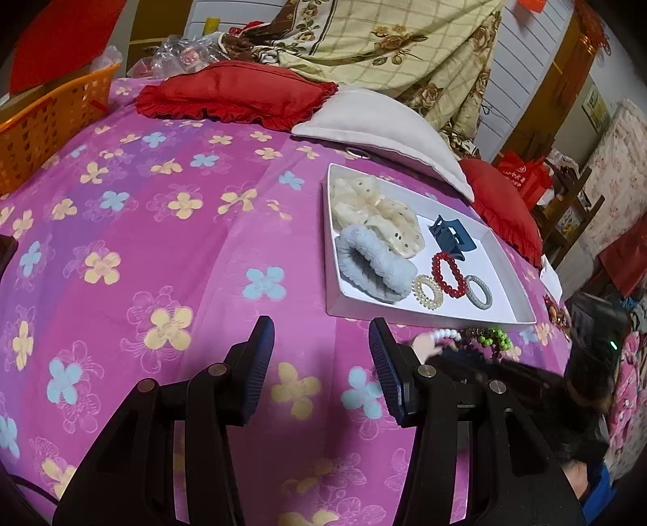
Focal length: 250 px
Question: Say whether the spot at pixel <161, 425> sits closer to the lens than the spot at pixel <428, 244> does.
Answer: Yes

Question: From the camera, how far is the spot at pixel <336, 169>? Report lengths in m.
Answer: Approximately 0.313 meters

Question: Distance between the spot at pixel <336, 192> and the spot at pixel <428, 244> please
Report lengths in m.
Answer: Approximately 0.150 meters

